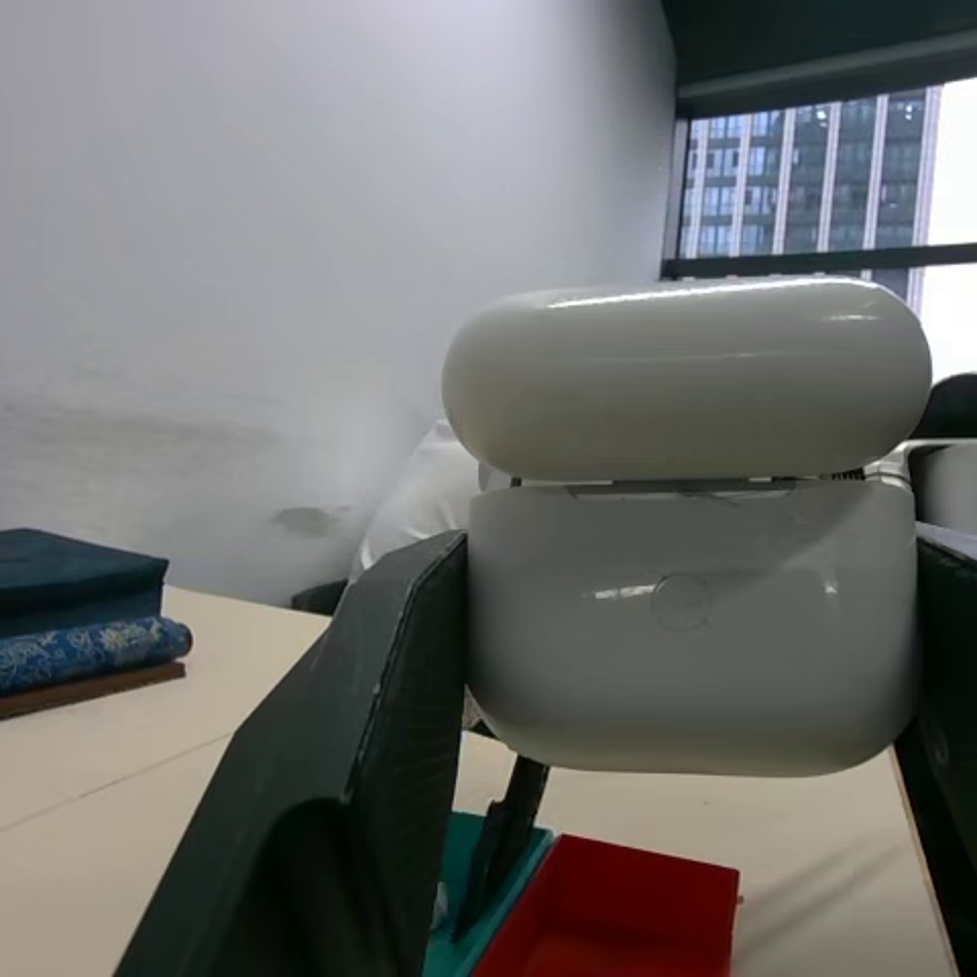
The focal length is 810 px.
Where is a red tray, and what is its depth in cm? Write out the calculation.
Position in the image: (577, 927)
Opposite edges: (515, 906), (735, 906)
Apparent size = 735 - 515 = 220 px
True size ≈ 8.3 cm
Depth = focal length · true size / apparent size = 810 · 8.3 / 220 = 30.6 cm
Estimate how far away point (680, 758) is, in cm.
8.7
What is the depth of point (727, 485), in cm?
8.9
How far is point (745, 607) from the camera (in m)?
0.09
